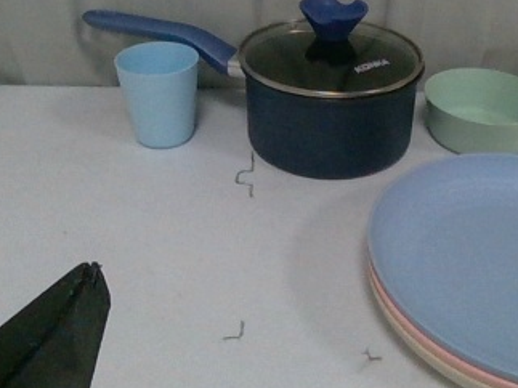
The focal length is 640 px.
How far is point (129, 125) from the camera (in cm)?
64.6
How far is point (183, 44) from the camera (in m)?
0.61
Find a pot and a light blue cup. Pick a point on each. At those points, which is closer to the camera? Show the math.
Pot: pixel (340, 137), depth: about 54.5 cm
Light blue cup: pixel (156, 69), depth: about 61.8 cm
Compare the depths: 54.5 < 61.8
Closer to the camera: pot
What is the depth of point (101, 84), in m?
0.71
